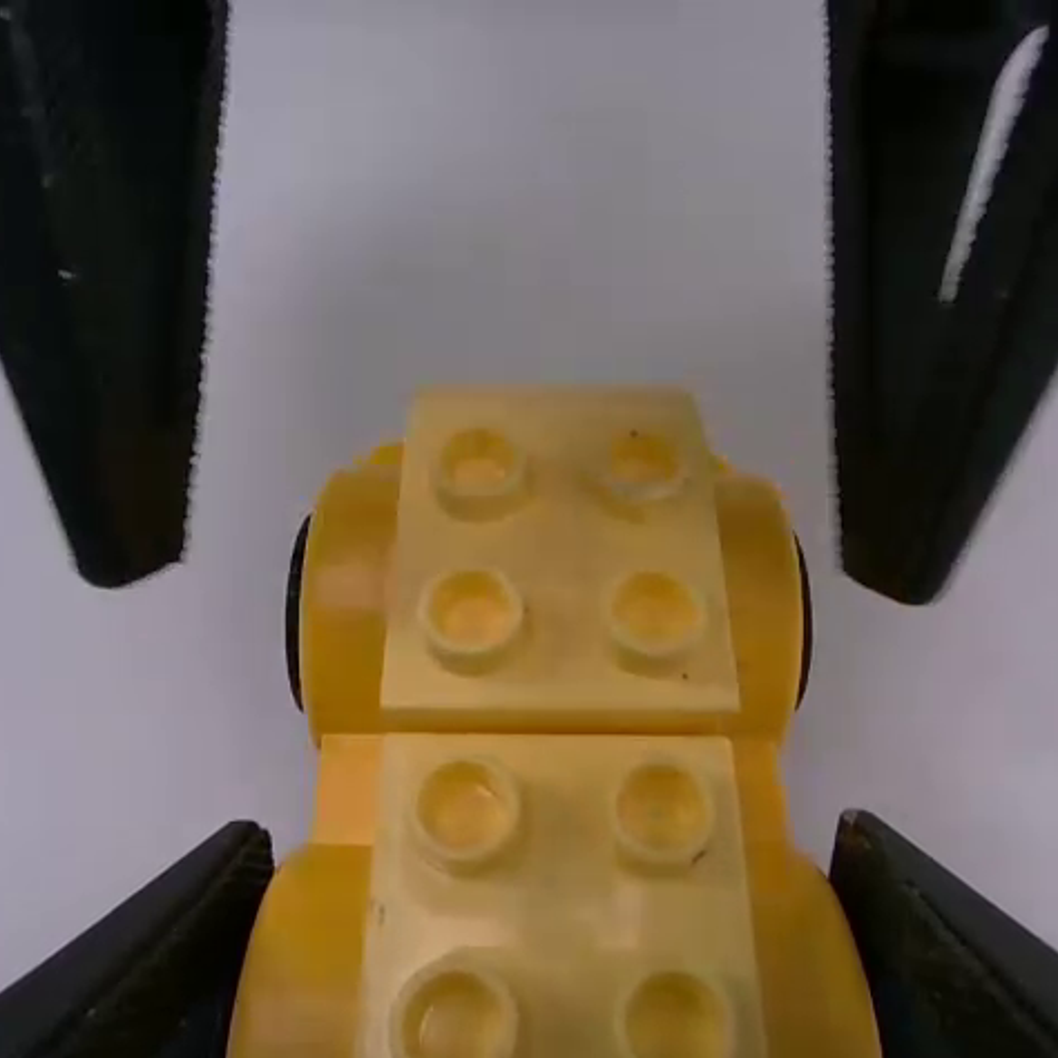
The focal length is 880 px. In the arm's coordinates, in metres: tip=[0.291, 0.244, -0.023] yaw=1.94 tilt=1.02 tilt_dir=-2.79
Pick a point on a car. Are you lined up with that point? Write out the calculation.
Car: pixel (561, 672)
Spot straight below the gripper: (549, 866)
Gap right in the picture ≈ 0.001 m
Gap up in the picture ≈ 0.011 m
Picture right, in the arm's axes = (cos(yaw), sin(yaw)) = (cos(1.94), sin(1.94)) = (-0.361, 0.933)
Picture up, in the arm's axes = (-sin(yaw), cos(yaw)) = (-0.933, -0.361)
Move = gap right × picture right + gap up × picture up = 0.001 × (-0.361, 0.933) + 0.011 × (-0.933, -0.361) = (-0.011, -0.003) m
Target = tip + move = (0.291, 0.244) + (-0.011, -0.003) = (0.280, 0.241) m
Distance to move = √((-0.011)² + (-0.003)²) = 0.011 m
Lined up (within 0.02 m)? 0.011 < 0.02, so yes
